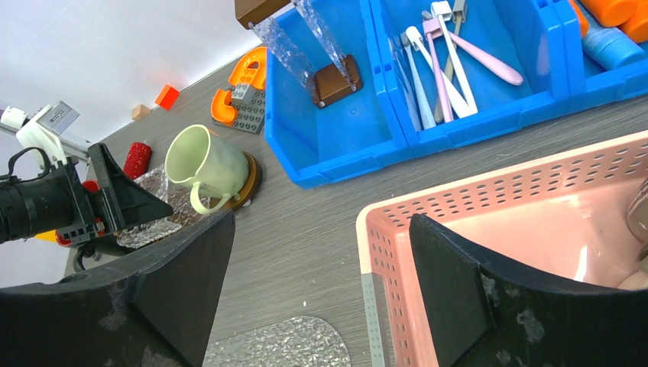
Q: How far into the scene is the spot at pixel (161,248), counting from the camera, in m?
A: 0.10
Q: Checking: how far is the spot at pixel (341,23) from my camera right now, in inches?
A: 18
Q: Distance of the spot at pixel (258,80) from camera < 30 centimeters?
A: No.
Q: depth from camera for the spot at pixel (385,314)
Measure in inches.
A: 12
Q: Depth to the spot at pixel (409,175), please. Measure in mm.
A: 408
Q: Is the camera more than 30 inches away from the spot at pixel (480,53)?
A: No.
